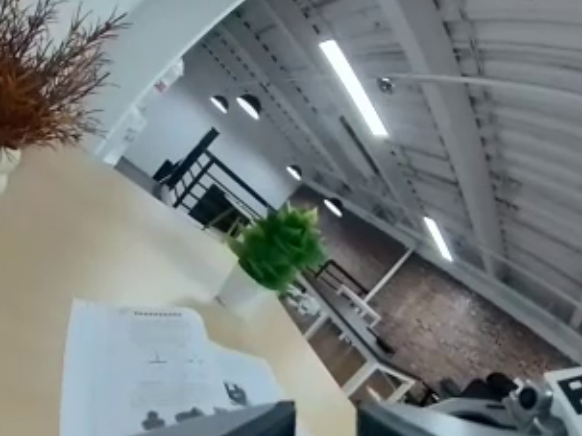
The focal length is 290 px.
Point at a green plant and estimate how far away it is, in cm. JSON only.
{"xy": [281, 246], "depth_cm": 60.2}
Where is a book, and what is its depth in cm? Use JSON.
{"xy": [154, 377], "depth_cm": 26.1}
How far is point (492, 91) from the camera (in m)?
2.119
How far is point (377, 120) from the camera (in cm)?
282.2
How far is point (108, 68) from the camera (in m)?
0.889
